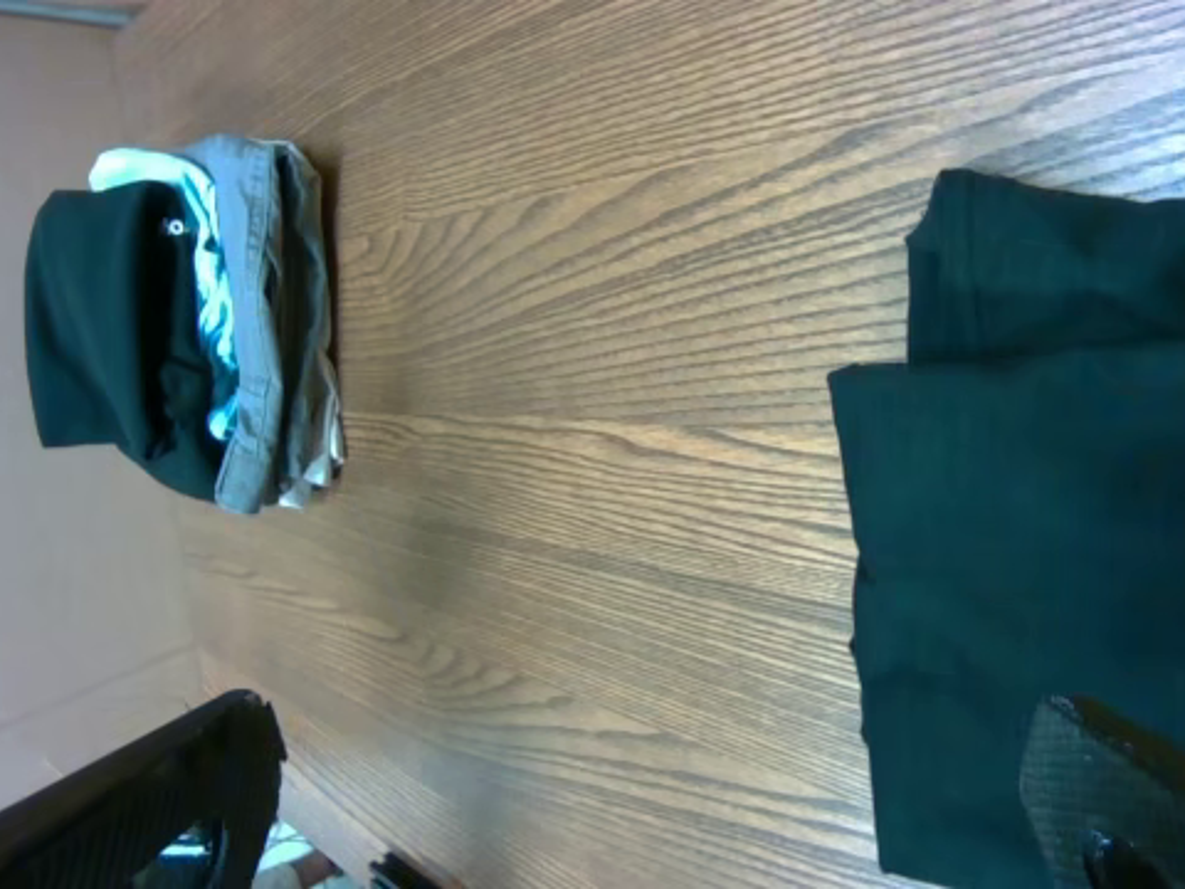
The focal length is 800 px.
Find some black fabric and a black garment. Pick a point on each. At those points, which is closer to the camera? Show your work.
Black fabric: at (119, 366), depth ≈ 55.1 cm
Black garment: at (1144, 455), depth ≈ 20.6 cm
Compare the depths: 20.6 < 55.1
Closer: black garment
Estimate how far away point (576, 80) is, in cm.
39.8
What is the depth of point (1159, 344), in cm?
20.6
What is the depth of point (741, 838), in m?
0.397
